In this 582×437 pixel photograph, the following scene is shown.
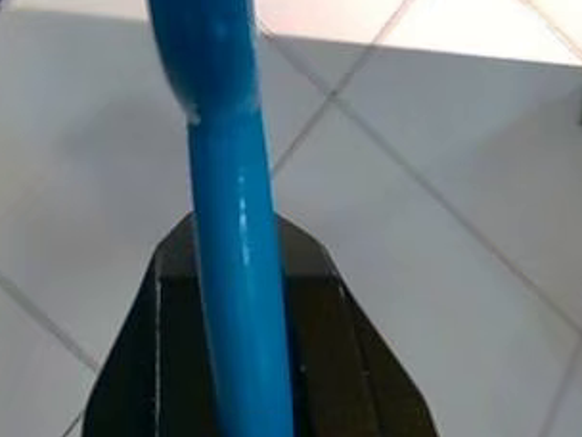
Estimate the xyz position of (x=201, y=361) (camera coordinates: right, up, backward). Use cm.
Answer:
(-0.8, -1.3, -7.3)

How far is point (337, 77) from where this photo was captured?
3.739 feet

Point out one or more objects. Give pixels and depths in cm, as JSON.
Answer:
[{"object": "blue bar", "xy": [201, 20], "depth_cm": 5.9}]

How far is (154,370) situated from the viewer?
0.071 m

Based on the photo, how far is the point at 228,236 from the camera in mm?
64

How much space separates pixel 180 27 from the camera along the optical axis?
0.197 feet

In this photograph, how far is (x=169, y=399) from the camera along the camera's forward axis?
0.070 meters

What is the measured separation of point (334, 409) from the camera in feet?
0.238

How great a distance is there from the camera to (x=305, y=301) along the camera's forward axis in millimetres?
82

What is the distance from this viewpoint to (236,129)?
63mm
